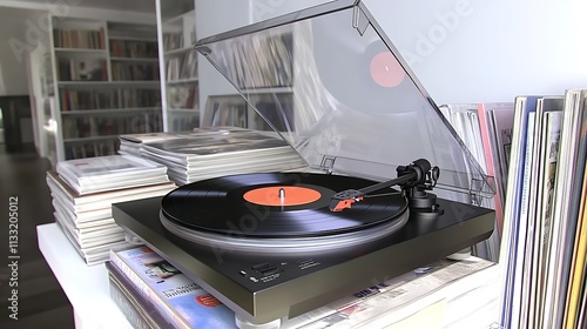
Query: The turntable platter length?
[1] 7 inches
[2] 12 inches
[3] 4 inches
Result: 2
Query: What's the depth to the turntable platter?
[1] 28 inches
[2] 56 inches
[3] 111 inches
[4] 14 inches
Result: 1
